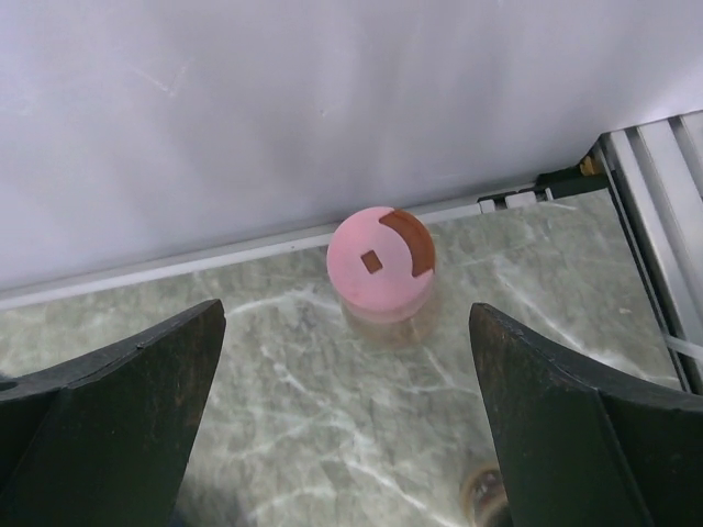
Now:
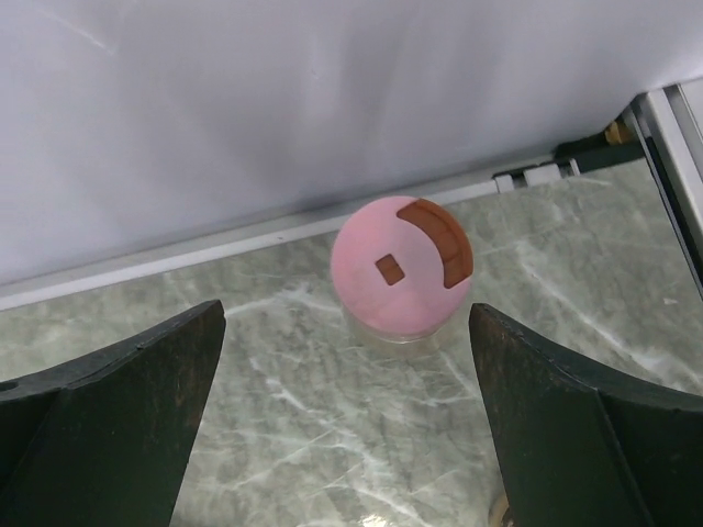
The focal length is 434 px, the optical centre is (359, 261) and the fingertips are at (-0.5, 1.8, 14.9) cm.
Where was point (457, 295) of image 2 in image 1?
[421, 283]
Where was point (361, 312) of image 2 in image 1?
[349, 294]
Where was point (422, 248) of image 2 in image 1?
[396, 246]
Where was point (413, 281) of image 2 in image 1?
[388, 271]
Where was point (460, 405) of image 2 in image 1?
[439, 393]
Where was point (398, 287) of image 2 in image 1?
[377, 275]
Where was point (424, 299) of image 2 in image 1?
[396, 285]
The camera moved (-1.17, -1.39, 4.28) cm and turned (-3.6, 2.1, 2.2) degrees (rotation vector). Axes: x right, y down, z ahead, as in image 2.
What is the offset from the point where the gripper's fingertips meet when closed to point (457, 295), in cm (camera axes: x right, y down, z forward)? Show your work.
Match in image 1: (421, 283)
Lens distortion: small
With the camera's turn undone = (421, 283) rotated by (3.6, -2.1, -2.2) degrees = (405, 254)
Disparity in x = 405 - 457 = -52 px
Pixels from centre = 405 - 359 = 46 px
Depth = (focal length × move right - pixels from centre × move ahead) / disparity = (434 × (-1.17) - 46 × 4.28) / (-52) = (-507.78 - 196.88) / (-52) = -704.66 / (-52) = 13.6 cm
Right of the camera = (x - centre x) × depth / focal length = (457 - 359) × 13.6 / 434 = 3.1 cm
Down from the camera = (y - centre y) × depth / focal length = (295 - 261) × 13.6 / 434 = 1.1 cm
Offset = (right, down, depth) - fingertips = (3.1, 1.1, 13.6) - (-0.5, 1.8, 14.9) = (3.6, -0.7, -1.3) cm
Between the fingers? maybe
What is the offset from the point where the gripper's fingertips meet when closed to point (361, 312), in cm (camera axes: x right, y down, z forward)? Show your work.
Match in image 1: (349, 294)
Lens distortion: small
With the camera's turn undone = (349, 294) rotated by (3.6, -2.1, -2.2) degrees = (334, 267)
Disparity in y = 267 - 312 = -45 px
Pixels from centre = 267 - 261 = 6 px
Depth = (focal length × move down - pixels from centre × move ahead) / disparity = (434 × (-1.39) - 6 × 4.28) / (-45) = (-603.26 - 25.68) / (-45) = -628.94 / (-45) = 14.0 cm
Right of the camera = (x - centre x) × depth / focal length = (361 - 359) × 14.0 / 434 = 0.1 cm
Down from the camera = (y - centre y) × depth / focal length = (312 - 261) × 14.0 / 434 = 1.6 cm
Offset = (right, down, depth) - fingertips = (0.1, 1.6, 14.0) - (-0.5, 1.8, 14.9) = (0.6, -0.2, -0.9) cm
Between the fingers? yes
